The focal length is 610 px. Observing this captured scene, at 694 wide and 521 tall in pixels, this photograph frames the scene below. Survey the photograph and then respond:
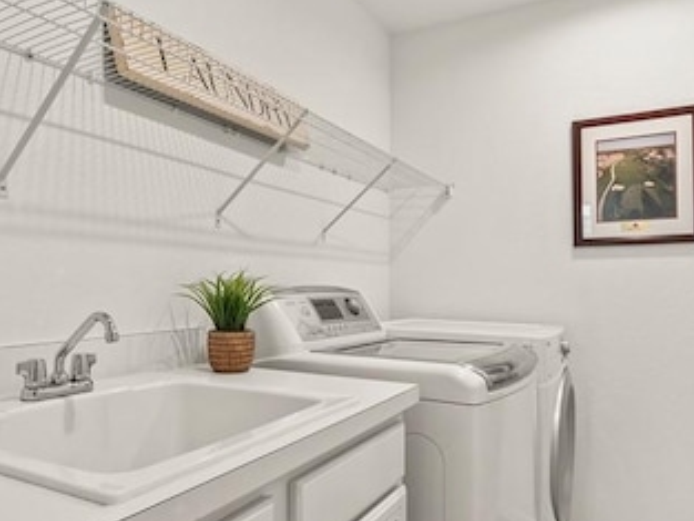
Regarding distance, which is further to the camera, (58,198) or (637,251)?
(637,251)

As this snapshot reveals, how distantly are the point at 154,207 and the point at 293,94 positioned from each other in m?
0.95

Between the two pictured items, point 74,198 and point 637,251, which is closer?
point 74,198

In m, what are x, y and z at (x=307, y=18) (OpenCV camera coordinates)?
(-0.18, -0.98, 2.52)

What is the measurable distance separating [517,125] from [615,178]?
0.50m

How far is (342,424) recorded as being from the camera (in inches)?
42.4

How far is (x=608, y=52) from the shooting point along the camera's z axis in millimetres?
2952

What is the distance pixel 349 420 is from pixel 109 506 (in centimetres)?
54

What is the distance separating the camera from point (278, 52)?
2277 mm

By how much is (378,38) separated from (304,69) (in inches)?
35.4

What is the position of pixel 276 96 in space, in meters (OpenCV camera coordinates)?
(-0.22, -0.48, 1.80)

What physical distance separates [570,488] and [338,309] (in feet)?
4.81

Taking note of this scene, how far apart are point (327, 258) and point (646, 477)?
167 centimetres

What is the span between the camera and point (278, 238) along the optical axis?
7.30 ft

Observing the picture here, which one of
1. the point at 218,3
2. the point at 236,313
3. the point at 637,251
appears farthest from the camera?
the point at 637,251

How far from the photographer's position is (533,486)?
73.5 inches

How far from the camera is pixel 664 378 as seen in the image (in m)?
2.80

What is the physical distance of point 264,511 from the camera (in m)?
0.87

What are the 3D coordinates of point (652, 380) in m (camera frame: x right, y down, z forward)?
(1.28, 0.52, 2.82)

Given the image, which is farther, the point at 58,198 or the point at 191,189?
the point at 191,189

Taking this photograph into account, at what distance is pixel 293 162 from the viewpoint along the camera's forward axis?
2.35 m

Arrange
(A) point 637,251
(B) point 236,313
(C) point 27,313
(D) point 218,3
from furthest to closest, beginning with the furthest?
(A) point 637,251
(D) point 218,3
(B) point 236,313
(C) point 27,313

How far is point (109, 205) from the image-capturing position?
1.48m
